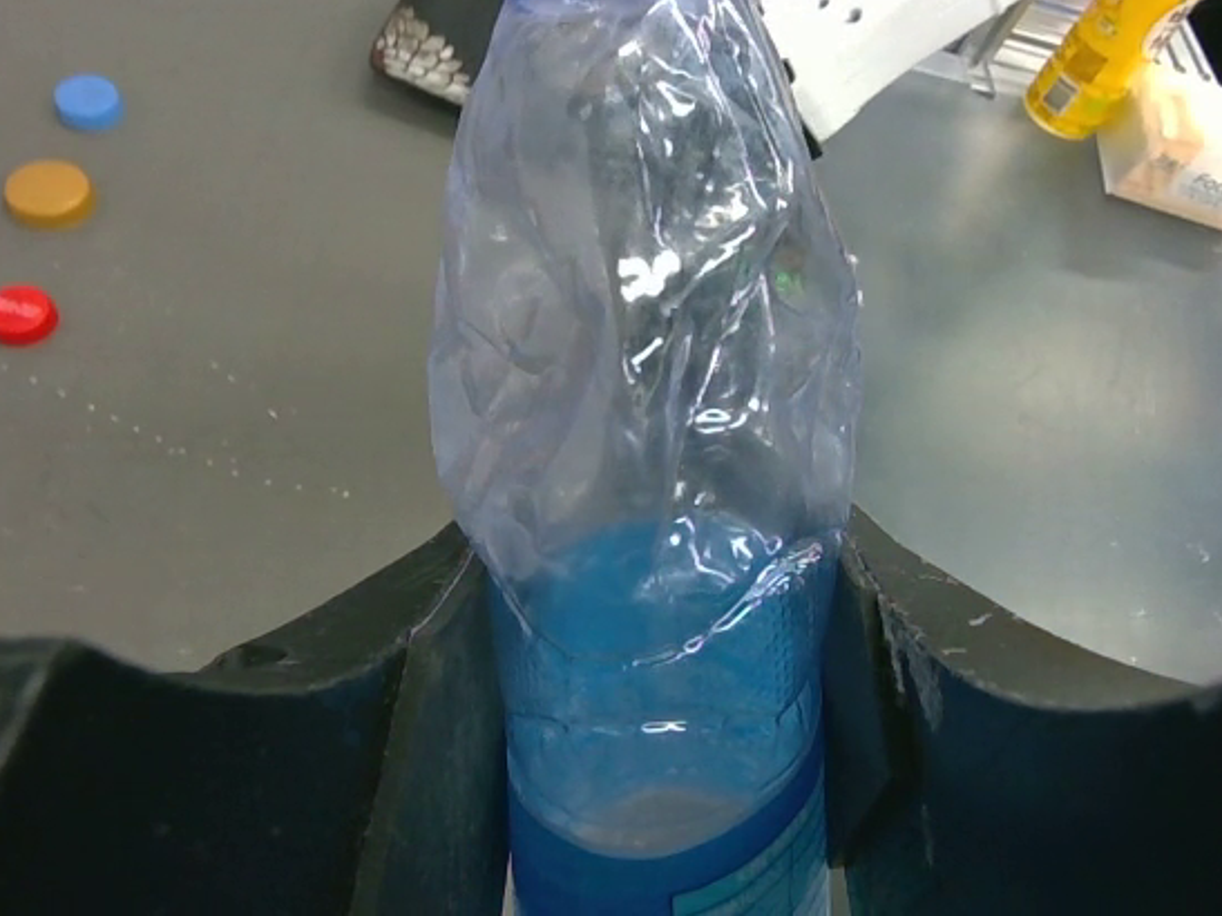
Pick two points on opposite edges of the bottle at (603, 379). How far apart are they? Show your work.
Real size ≈ 5.0 cm
Opposite edges: (430, 379), (858, 379)
Size in pixels = 858 - 430 = 428 px
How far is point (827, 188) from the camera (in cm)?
64.0
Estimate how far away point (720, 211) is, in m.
0.090
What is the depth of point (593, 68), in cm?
8.8
